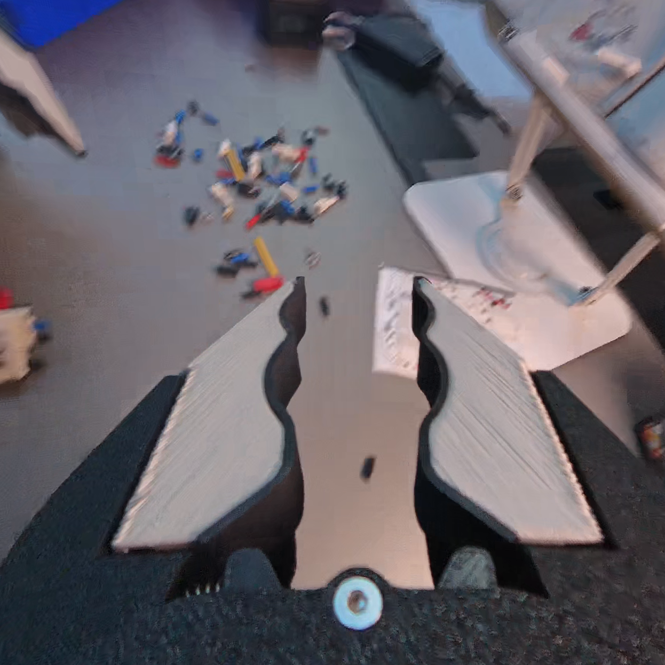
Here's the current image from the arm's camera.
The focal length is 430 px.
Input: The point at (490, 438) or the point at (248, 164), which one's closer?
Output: point at (490, 438)
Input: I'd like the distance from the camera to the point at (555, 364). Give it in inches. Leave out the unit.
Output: 14.3
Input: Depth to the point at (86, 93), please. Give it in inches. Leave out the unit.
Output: 16.2
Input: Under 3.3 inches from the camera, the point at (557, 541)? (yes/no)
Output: yes
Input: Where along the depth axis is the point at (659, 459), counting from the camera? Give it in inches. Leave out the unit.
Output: 12.6
